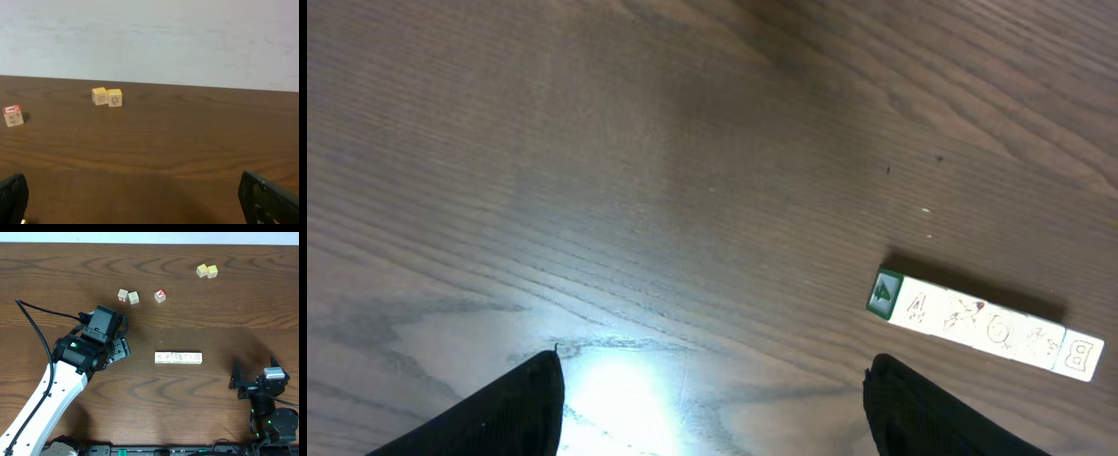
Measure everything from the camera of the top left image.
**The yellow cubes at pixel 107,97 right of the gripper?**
no

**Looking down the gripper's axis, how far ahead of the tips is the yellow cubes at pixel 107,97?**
37.4 centimetres

